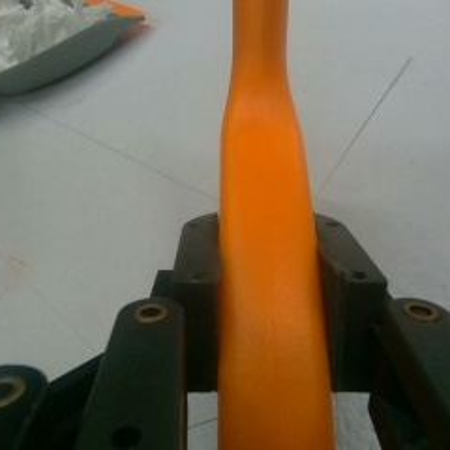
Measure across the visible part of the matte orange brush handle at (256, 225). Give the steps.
Physical size ~ 2.0 cm
Edge pixels: (222, 226), (312, 224)
Size in the image = sqrt((312 - 222)**2 + (226 - 224)**2) = 90 px
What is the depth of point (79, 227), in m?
0.229
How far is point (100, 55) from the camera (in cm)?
33.0
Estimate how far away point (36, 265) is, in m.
0.223
